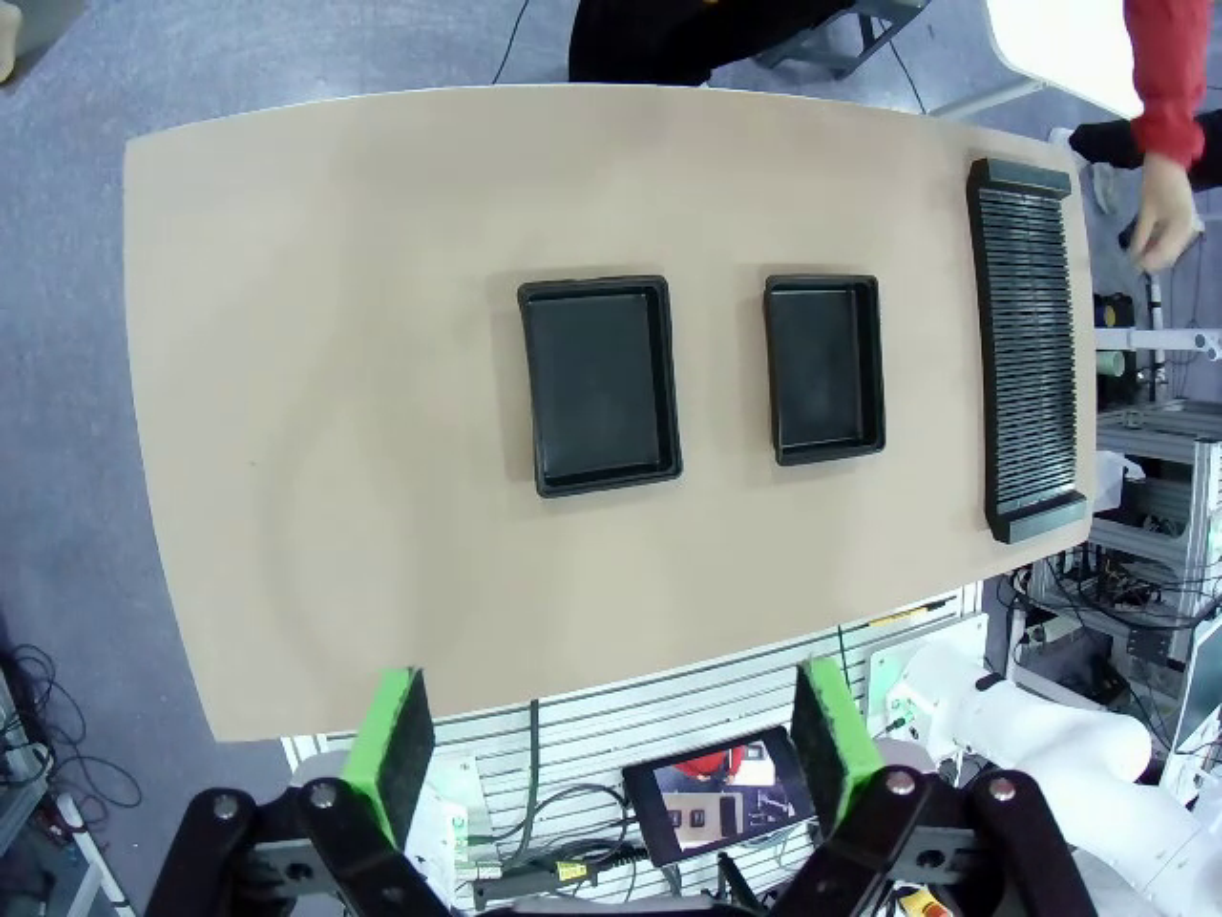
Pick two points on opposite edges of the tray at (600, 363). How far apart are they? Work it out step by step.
Actual size ≈ 19.1 cm
Edges: (592, 279), (610, 488)
Apparent size = √((610 − 592)² + (488 − 279)²) = 210 px
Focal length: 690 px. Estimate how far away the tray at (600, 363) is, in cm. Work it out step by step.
Distance = focal length × actual size / apparent size = 690 × 19.1 / 210 = 62.8 cm
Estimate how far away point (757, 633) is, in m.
0.731
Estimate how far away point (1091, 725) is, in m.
0.677
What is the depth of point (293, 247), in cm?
54.2
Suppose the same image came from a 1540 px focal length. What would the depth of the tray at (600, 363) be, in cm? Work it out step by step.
Distance = focal length × actual size / apparent size = 1540 × 19.1 / 210 = 140.1 cm
